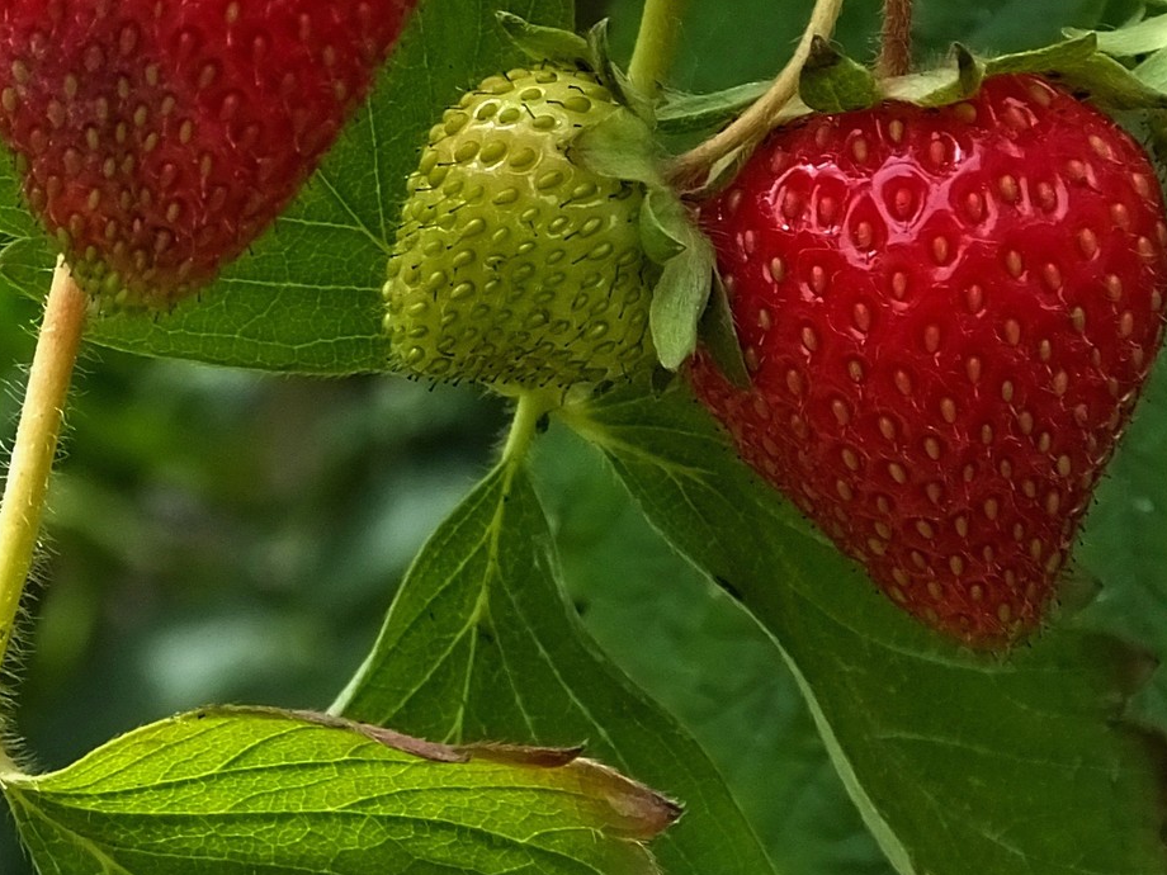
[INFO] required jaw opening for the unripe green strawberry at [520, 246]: 14 millimeters
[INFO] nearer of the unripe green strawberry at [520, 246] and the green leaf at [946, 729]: the unripe green strawberry
